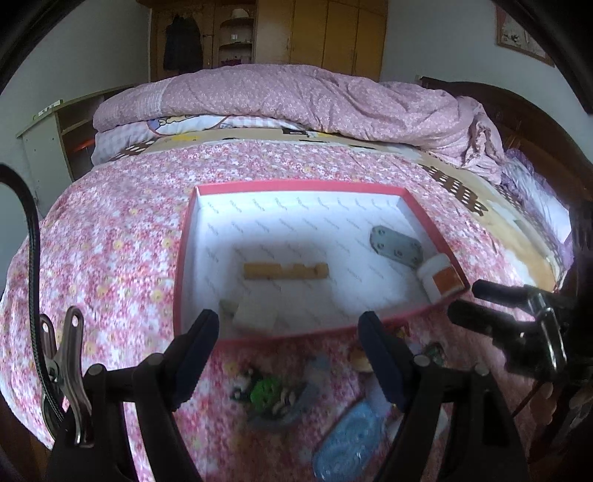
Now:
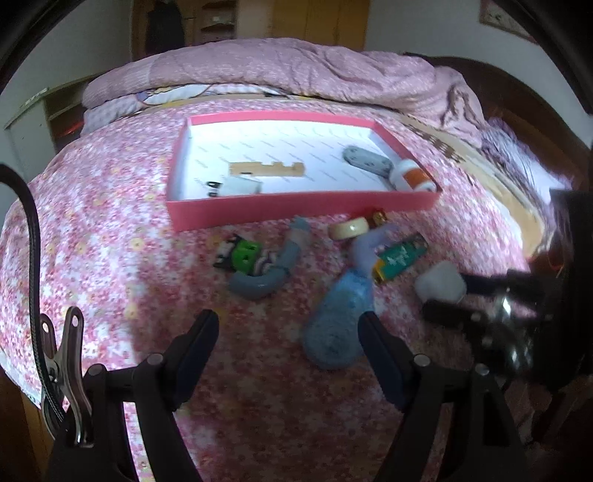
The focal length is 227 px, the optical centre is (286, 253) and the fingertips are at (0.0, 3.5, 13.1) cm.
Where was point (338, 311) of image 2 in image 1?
[348, 441]
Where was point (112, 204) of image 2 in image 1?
[117, 293]
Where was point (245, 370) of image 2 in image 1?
out of view
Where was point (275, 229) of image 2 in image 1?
[294, 355]
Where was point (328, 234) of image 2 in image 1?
[347, 357]
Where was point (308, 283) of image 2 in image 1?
[322, 414]
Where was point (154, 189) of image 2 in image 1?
[161, 285]
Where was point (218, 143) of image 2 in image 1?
[231, 222]
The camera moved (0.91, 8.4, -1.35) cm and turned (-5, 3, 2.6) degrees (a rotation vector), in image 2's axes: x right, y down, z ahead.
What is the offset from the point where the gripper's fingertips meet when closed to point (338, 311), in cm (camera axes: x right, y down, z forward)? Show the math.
In image 1: (348, 441)
Lens distortion: too large to triangulate
Depth by eye ~ 14.1 cm
Right of the camera = (x - centre x) * depth / focal length = (338 - 286) * 14.1 / 227 = 3.2 cm
Down from the camera = (y - centre y) * depth / focal length = (311 - 253) * 14.1 / 227 = 3.6 cm
Offset = (right, down, depth) - fingertips = (3.2, 3.6, 14.1) - (0.0, 3.5, 13.1) = (3.2, 0.1, 1.0) cm
Between the fingers? maybe
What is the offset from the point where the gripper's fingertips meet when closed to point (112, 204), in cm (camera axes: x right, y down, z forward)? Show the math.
In image 1: (117, 293)
Lens distortion: too large to triangulate
Depth by eye ~ 18.2 cm
Right of the camera ~ -18.2 cm
Down from the camera ~ -5.1 cm
Offset = (right, down, depth) - fingertips = (-18.2, -5.1, 18.2) - (0.0, 3.5, 13.1) = (-18.2, -8.6, 5.1) cm
Between the fingers? no
